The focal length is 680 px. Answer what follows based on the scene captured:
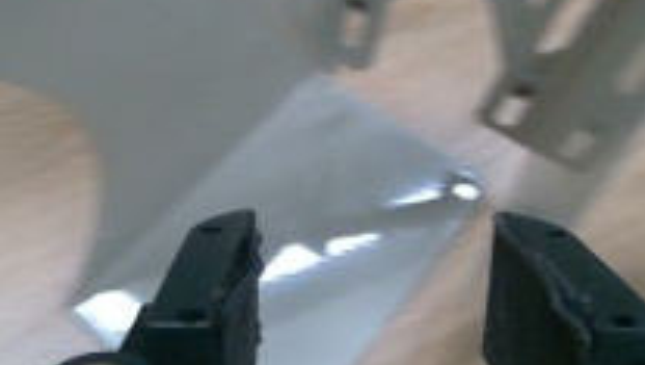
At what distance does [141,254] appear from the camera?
0.763 feet

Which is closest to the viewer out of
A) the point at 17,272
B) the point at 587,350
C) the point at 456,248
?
the point at 587,350

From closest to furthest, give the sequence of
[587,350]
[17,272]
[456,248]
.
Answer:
[587,350] < [17,272] < [456,248]

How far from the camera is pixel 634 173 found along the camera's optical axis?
0.919 feet

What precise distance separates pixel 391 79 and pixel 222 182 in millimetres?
86

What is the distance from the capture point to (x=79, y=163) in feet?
0.810

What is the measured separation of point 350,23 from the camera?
25.7 cm

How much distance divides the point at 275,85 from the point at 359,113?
0.122ft

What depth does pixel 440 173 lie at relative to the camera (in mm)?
267

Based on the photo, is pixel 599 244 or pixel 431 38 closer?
pixel 599 244

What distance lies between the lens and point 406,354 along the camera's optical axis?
0.228 meters

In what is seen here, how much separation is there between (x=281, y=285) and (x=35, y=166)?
10.0 cm

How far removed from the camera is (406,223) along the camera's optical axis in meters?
0.254

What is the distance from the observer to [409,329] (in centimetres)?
23.2

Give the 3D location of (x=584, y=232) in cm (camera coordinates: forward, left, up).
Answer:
(26.2, -10.1, -1.9)

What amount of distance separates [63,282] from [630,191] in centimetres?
21.9

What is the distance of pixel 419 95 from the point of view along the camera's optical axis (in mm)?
285

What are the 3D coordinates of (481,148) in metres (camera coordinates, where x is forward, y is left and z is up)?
(0.275, -0.064, 0.013)

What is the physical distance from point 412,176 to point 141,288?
0.110 metres

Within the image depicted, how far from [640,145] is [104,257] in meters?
0.221

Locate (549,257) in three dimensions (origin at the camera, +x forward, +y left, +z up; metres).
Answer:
(0.091, -0.030, -0.010)

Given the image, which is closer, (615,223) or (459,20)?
(615,223)

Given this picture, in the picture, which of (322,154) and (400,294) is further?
(322,154)
